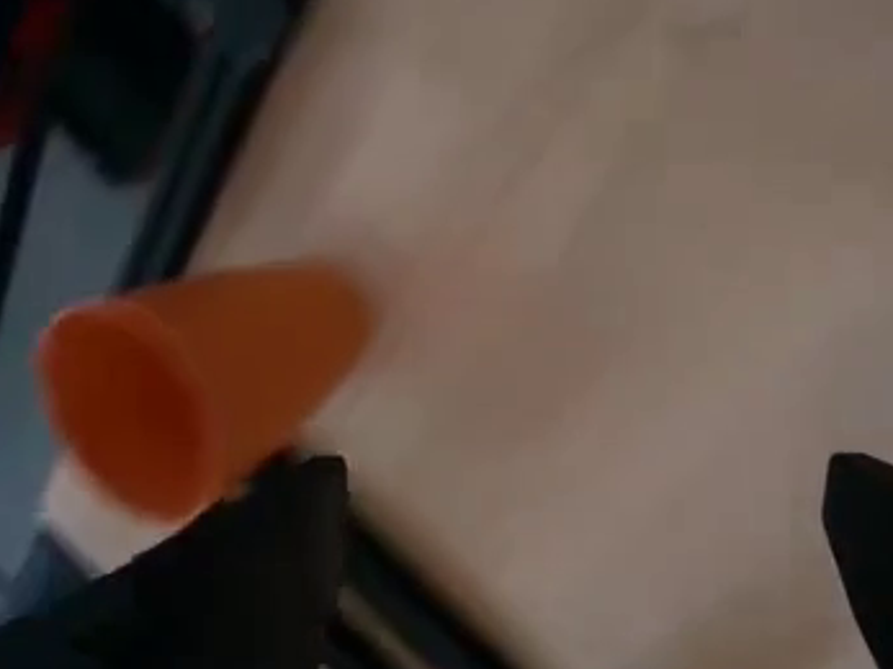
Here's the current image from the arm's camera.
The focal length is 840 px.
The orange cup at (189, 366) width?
Approximately 6.7cm.
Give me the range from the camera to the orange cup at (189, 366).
Approximately 23.8cm.
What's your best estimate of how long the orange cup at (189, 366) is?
Approximately 10.8cm.
